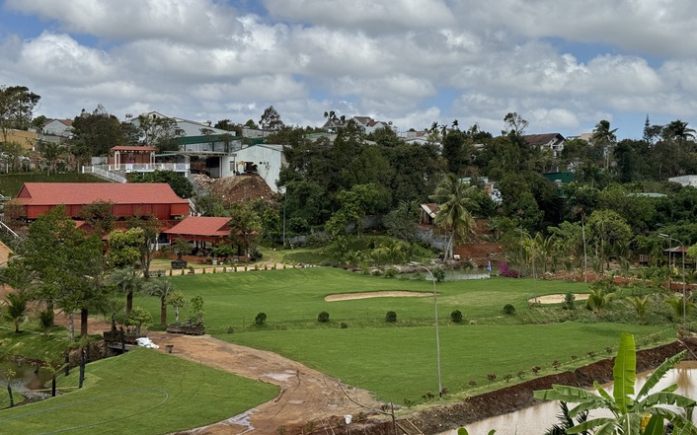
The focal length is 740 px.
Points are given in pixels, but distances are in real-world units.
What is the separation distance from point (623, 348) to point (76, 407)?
20242 mm

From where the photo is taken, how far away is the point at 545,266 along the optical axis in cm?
6825

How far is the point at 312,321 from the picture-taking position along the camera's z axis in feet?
143

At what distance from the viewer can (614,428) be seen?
16532 millimetres

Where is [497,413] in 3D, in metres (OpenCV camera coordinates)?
(5.83, 7.71, 29.10)

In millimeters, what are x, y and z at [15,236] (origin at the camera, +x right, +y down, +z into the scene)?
(-29352, 1654, 65178)

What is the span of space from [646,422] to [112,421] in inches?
691

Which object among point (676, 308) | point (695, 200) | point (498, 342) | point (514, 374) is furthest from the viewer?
point (695, 200)

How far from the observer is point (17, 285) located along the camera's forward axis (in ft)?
136

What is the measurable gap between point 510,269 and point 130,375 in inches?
1725

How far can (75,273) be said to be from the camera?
39.0 metres

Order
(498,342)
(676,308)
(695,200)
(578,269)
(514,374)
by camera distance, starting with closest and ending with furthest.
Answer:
1. (514,374)
2. (498,342)
3. (676,308)
4. (578,269)
5. (695,200)

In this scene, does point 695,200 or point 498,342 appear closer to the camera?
point 498,342

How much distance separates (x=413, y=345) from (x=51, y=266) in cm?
1913

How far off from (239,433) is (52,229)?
19816 millimetres

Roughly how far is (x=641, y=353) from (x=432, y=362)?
39.0 ft

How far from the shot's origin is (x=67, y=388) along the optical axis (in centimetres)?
3148

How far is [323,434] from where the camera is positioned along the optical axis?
25100 mm

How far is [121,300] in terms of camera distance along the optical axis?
47.6 m

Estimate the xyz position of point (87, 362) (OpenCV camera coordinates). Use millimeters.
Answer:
(-12835, 7134, 36396)

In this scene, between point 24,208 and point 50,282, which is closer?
point 50,282

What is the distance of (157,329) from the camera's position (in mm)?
41243

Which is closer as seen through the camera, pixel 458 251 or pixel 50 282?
pixel 50 282
